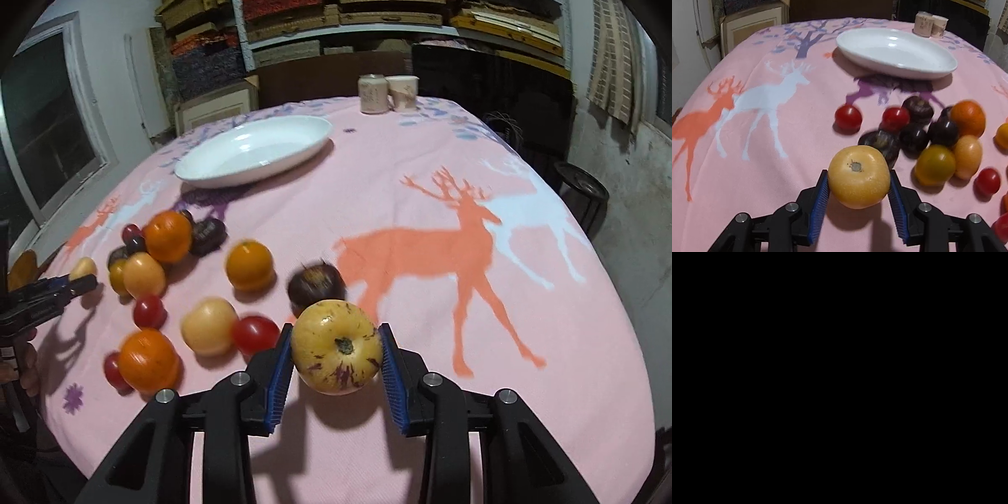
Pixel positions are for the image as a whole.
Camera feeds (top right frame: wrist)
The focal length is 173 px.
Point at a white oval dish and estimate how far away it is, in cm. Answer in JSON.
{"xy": [895, 53], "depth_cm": 35.1}
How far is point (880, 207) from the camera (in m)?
0.137
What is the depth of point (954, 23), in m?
1.124
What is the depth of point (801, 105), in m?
0.219
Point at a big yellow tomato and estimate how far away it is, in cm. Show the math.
Location: (858, 176)
Endpoints: (828, 181), (889, 173)
Size in pixels = √((889 - 828)² + (181 - 173)²) = 62 px
Real size ≈ 4.0 cm
Depth = focal length × real size / size in pixels = 173 × 4.0 / 62 = 11.2 cm
